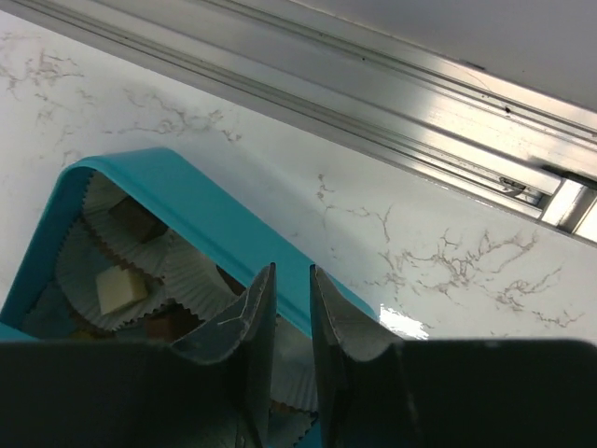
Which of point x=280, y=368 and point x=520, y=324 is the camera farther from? Point x=280, y=368
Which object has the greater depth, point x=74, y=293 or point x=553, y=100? Point x=74, y=293
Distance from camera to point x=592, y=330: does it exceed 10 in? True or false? False
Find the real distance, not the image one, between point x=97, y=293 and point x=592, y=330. Approximately 11.2 in
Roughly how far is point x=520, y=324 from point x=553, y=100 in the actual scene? Approximately 4.8 in
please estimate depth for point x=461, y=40 Approximately 7.8 in
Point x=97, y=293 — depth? Approximately 9.1 in
